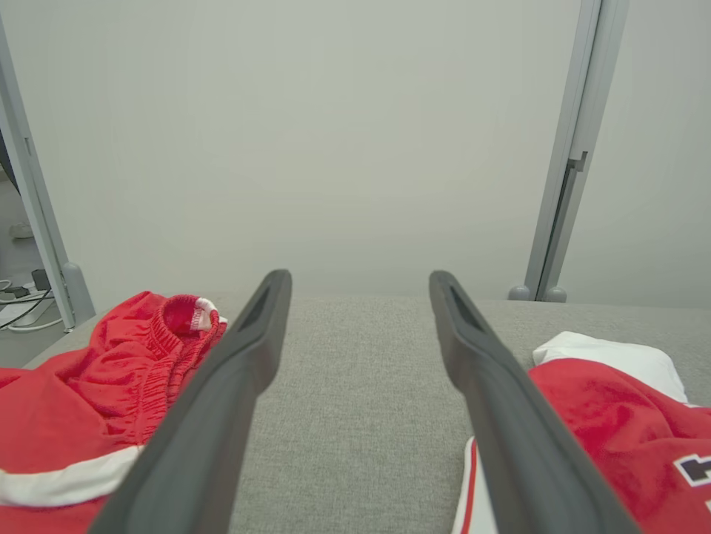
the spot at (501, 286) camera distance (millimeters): 718
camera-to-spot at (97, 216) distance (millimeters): 756
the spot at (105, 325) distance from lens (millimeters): 331
